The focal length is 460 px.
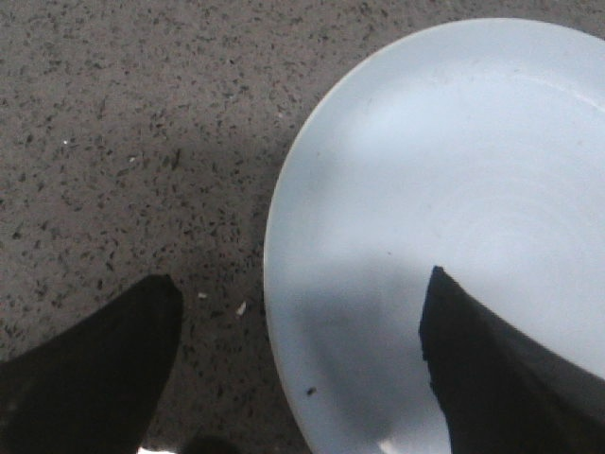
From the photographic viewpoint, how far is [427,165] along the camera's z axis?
17.9 cm

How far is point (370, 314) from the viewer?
6.48 inches

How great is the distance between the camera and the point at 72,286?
0.508ft

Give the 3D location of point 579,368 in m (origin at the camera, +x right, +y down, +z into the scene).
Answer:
(0.045, 0.027, 0.077)

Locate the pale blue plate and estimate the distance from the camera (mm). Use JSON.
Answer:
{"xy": [454, 190], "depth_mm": 178}

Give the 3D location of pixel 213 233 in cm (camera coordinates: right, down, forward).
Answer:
(-3.2, 1.0, 16.4)

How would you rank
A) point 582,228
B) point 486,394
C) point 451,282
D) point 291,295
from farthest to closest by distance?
point 582,228, point 291,295, point 451,282, point 486,394

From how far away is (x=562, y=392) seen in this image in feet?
0.226

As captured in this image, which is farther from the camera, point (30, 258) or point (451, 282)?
point (30, 258)

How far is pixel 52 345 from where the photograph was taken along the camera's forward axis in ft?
0.258

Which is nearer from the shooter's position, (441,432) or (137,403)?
(137,403)

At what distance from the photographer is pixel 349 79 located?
0.161 m

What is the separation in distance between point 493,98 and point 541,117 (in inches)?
0.84

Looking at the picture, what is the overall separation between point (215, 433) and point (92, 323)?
0.262 feet

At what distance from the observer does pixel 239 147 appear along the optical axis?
17.4 centimetres

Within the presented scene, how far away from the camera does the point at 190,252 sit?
16.2 centimetres

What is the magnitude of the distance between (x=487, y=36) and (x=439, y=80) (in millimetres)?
24

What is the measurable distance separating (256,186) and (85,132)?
6.5 cm
